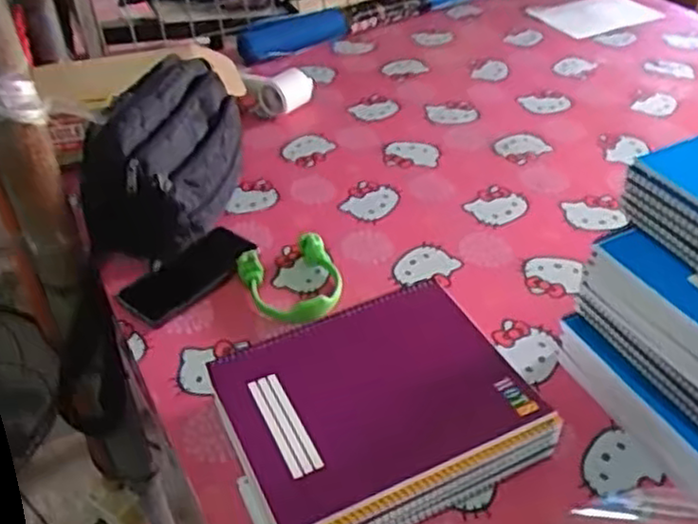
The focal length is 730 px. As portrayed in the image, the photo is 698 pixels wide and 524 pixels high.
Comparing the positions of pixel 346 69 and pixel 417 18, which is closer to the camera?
pixel 346 69

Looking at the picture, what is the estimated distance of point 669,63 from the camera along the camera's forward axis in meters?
1.252

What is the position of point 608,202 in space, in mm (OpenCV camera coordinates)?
(338, -77, 948)

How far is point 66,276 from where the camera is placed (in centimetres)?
86.2

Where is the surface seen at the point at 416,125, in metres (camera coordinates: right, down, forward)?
(0.104, -0.209, 1.115)

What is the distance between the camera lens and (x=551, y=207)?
37.35 inches

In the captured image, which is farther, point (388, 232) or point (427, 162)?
point (427, 162)

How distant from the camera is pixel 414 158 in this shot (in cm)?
104.5

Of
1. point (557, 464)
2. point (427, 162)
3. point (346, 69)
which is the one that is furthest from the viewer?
point (346, 69)

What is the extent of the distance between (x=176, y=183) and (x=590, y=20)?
3.188 feet

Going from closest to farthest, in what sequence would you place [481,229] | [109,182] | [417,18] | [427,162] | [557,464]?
[557,464]
[109,182]
[481,229]
[427,162]
[417,18]

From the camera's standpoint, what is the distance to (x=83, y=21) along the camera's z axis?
4.650 feet

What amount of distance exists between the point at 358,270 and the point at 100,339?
1.105 feet

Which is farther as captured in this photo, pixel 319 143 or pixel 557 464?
pixel 319 143

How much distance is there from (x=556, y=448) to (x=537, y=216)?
375mm

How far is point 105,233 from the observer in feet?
2.814

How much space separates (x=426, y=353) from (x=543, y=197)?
387 millimetres

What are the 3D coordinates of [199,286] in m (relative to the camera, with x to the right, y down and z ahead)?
(-0.176, 0.029, 0.859)

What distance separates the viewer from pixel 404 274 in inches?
33.50

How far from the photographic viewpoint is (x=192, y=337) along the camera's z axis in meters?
0.782

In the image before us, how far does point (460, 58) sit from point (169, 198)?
68.4 cm

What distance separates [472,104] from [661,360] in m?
0.644

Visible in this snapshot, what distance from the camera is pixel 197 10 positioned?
1451 mm
